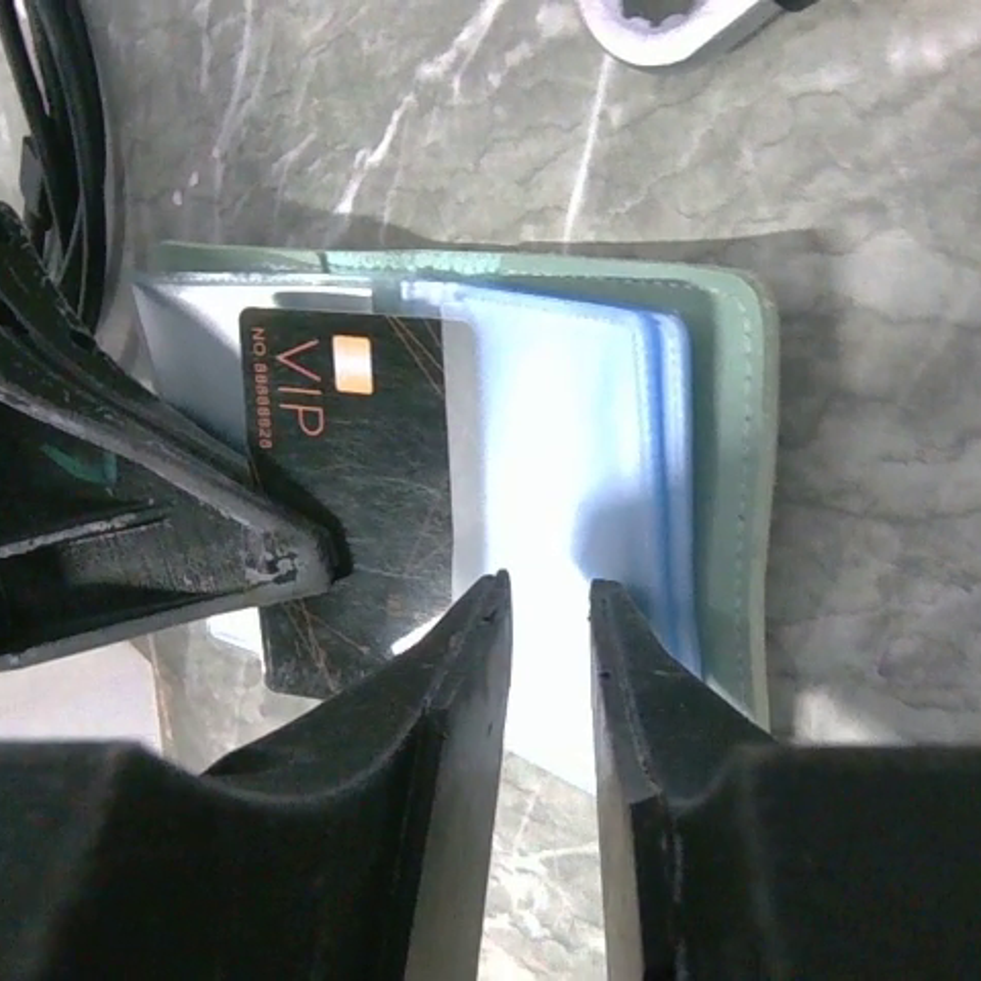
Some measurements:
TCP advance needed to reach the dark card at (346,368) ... 1.9 inches
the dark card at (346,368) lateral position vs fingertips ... Left: 1.6 inches
